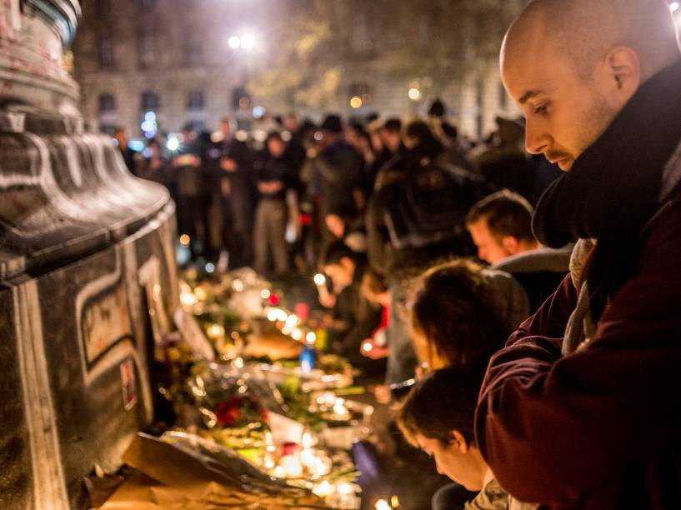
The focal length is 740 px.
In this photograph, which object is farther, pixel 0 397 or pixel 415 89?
pixel 415 89

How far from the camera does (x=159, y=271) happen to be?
14.5 feet

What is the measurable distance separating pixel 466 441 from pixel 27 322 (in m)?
1.51

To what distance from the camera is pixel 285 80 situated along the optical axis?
41.4 meters

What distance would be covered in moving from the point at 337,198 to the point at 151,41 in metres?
47.4

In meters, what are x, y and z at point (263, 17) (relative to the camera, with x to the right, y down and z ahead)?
(-4.88, -15.10, 47.31)

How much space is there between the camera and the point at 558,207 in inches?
56.5

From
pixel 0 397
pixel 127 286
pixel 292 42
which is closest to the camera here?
pixel 0 397

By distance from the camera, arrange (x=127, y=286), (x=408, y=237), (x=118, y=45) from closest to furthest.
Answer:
(x=127, y=286) → (x=408, y=237) → (x=118, y=45)

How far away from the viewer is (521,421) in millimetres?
1364

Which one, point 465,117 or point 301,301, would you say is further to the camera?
point 465,117

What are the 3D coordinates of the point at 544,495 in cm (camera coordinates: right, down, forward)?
(38, 45, 138)

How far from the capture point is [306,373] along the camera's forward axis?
542cm

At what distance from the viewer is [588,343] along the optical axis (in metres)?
1.33

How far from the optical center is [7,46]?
3.30 metres

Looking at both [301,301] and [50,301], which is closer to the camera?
[50,301]

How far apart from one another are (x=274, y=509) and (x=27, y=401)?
1133mm

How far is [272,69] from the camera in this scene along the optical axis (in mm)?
42094

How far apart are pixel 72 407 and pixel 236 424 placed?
4.33 feet

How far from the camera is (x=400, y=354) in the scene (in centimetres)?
530

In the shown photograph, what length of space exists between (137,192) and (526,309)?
9.22ft

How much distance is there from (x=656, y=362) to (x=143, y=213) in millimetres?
3408

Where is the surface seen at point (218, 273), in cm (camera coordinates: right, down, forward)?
(-151, 23, 921)
